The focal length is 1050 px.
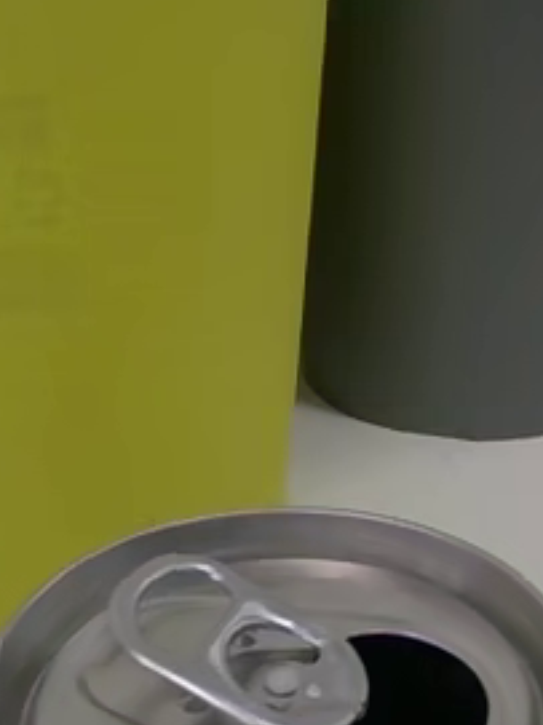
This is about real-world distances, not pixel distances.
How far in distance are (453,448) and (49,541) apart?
192 mm

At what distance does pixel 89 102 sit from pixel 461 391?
0.228 m

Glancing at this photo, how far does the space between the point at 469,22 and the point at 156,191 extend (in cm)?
15.7

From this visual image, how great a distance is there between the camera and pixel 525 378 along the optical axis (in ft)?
1.415

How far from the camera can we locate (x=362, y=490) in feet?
1.321

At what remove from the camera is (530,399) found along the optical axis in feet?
1.427

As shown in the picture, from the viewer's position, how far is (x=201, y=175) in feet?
0.921

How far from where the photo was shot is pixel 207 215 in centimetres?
28.6

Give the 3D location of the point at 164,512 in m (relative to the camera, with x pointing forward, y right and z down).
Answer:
(0.318, -0.032, 0.046)

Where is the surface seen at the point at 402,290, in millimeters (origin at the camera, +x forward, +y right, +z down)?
(425, 53, -29)

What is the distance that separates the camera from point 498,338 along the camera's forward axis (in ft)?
1.389

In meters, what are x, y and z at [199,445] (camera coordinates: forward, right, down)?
(0.317, -0.022, 0.025)

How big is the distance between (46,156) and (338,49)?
17.2cm

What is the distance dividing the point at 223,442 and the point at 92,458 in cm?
4.4

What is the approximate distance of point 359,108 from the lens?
1.317 feet

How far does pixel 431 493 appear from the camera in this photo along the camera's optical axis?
399mm

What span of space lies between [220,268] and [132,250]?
0.096ft

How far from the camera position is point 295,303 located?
13.53 inches
